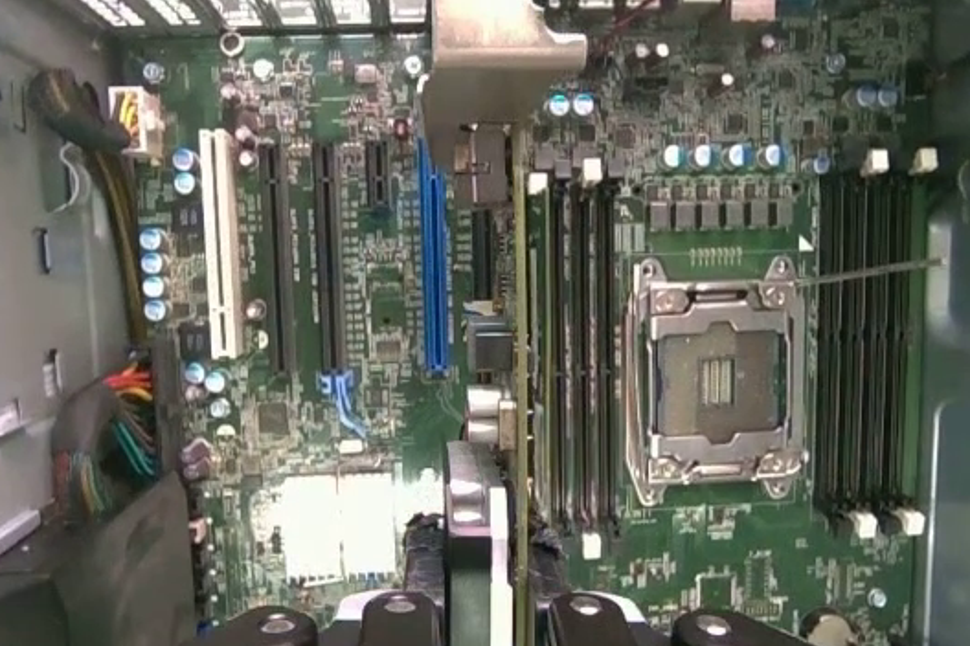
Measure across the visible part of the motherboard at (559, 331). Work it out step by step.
Actual span: about 30.3 cm
Endpoints: (178, 345), (916, 319)
Apparent span = sqrt((916 - 178)^2 + (345 - 319)^2) = 738 px
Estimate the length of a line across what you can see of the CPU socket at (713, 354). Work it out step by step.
Actual span: about 8.3 cm
Endpoints: (713, 281), (713, 481)
Apparent span = 481 - 281 = 200 px
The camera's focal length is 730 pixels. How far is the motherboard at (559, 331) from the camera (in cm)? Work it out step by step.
Distance from the camera = focal length * actual span / apparent span = 730 * 30.3 / 738 = 30.0 cm
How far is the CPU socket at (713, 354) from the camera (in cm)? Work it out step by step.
Distance from the camera = focal length * actual span / apparent span = 730 * 8.3 / 200 = 30.3 cm
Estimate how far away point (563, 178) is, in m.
0.270
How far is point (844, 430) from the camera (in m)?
0.301
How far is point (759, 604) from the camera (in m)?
0.312
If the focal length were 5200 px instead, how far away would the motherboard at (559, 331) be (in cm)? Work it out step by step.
Distance from the camera = focal length * actual span / apparent span = 5200 * 30.3 / 738 = 213.5 cm
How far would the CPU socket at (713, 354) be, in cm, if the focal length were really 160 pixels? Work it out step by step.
Distance from the camera = focal length * actual span / apparent span = 160 * 8.3 / 200 = 6.6 cm
